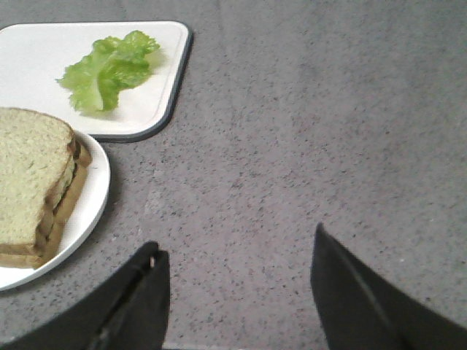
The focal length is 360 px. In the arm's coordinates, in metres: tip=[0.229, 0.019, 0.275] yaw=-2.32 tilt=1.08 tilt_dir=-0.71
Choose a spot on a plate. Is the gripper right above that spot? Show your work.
Plate: at (88, 211)
Going straight down, the gripper lands: below the image
Gap right in the image ≈ -0.149 m
Gap up in the image ≈ 0.133 m
Image right, in the arm's axes = (cos(yaw), sin(yaw)) = (cos(-2.32), sin(-2.32)) = (-0.681, -0.732)
Image up, in the arm's axes = (-sin(yaw), cos(yaw)) = (0.732, -0.681)
Move = gap right × image right + gap up × image up = -0.149 × (-0.681, -0.732) + 0.133 × (0.732, -0.681) = (0.199, 0.018) m
Target = tip + move = (0.229, 0.019) + (0.199, 0.018) = (0.428, 0.037) m
Distance to move = √(0.199² + 0.018²) = 0.200 m
Lined up (within 0.02 m)? 0.200 ≥ 0.02, so no
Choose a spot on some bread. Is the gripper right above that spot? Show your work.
Bread: at (44, 162)
Going straight down, the gripper lands: below the image
Gap right in the image ≈ -0.184 m
Gap up in the image ≈ 0.167 m
Image right, in the arm's axes = (cos(yaw), sin(yaw)) = (cos(-2.32), sin(-2.32)) = (-0.681, -0.732)
Image up, in the arm's axes = (-sin(yaw), cos(yaw)) = (0.732, -0.681)
Move = gap right × image right + gap up × image up = -0.184 × (-0.681, -0.732) + 0.167 × (0.732, -0.681) = (0.248, 0.021) m
Target = tip + move = (0.229, 0.019) + (0.248, 0.021) = (0.477, 0.040) m
Distance to move = √(0.248² + 0.021²) = 0.249 m
Lined up (within 0.02 m)? 0.249 ≥ 0.02, so no
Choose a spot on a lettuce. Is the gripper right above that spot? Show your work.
Lettuce: at (117, 65)
Going straight down, the gripper lands: below the image
Gap right in the image ≈ -0.154 m
Gap up in the image ≈ 0.331 m
Image right, in the arm's axes = (cos(yaw), sin(yaw)) = (cos(-2.32), sin(-2.32)) = (-0.681, -0.732)
Image up, in the arm's axes = (-sin(yaw), cos(yaw)) = (0.732, -0.681)
Move = gap right × image right + gap up × image up = -0.154 × (-0.681, -0.732) + 0.331 × (0.732, -0.681) = (0.347, -0.113) m
Target = tip + move = (0.229, 0.019) + (0.347, -0.113) = (0.576, -0.094) m
Distance to move = √(0.347² + (-0.113)²) = 0.365 m
Lined up (within 0.02 m)? 0.365 ≥ 0.02, so no
